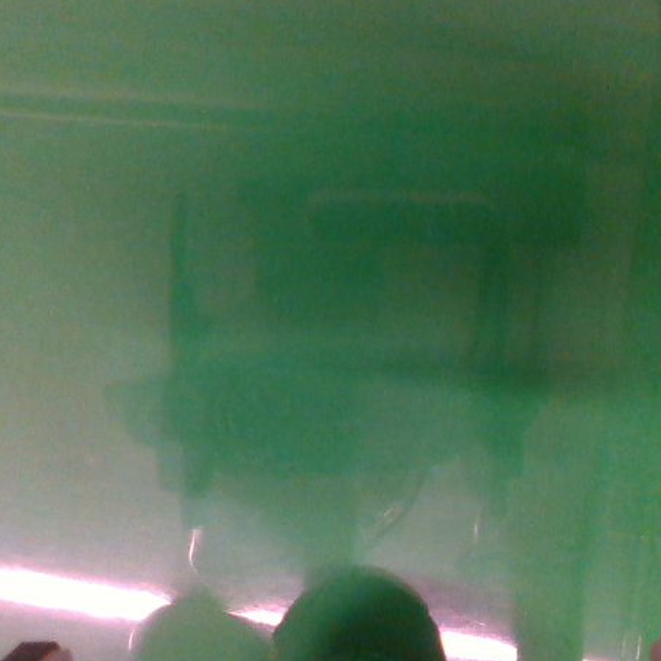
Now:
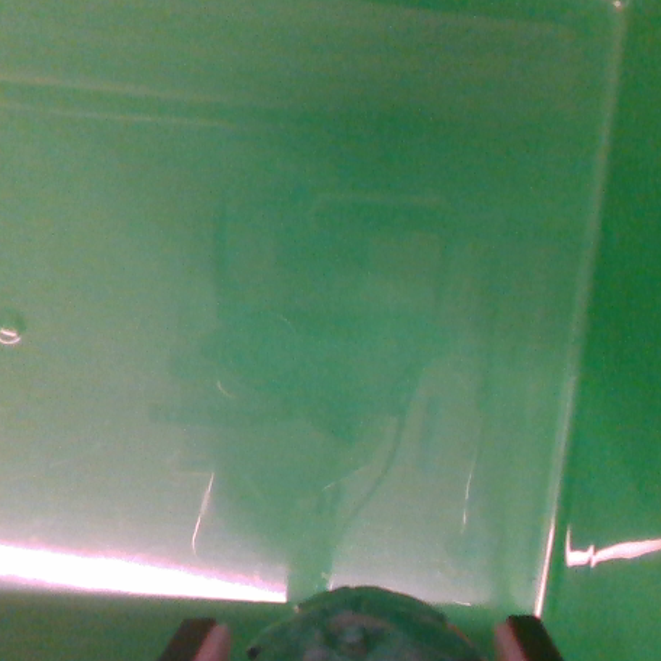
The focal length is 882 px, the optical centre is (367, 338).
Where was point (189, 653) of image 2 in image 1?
on the gripper
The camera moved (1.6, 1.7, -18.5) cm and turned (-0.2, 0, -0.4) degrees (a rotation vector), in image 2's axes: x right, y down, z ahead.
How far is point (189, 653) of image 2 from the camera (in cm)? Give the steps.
In image 1: it moves with the camera, so can't triangulate
Depth by eye ≈ 13.2 cm
